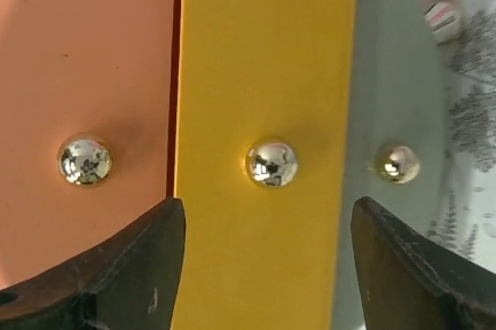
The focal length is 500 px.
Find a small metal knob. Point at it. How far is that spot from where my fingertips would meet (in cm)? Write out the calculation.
Where the fingertips would meet: at (267, 206), depth ~ 14.9 cm
Small metal knob: at (85, 156), depth ~ 19.1 cm
Forward = object depth - fingertip depth = 19.1 - 14.9 = 4.2 cm
Right of the fingertips ~ -7.1 cm
Down from the fingertips ~ -1.4 cm
Straight-line distance = sqrt(forward**2 + right**2 + down**2) = sqrt(4.2**2 + (-7.1)**2 + (-1.4)**2) = 8.4 cm
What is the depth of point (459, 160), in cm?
29.3
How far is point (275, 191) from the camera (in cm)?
21.9
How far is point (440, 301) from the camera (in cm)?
7.2
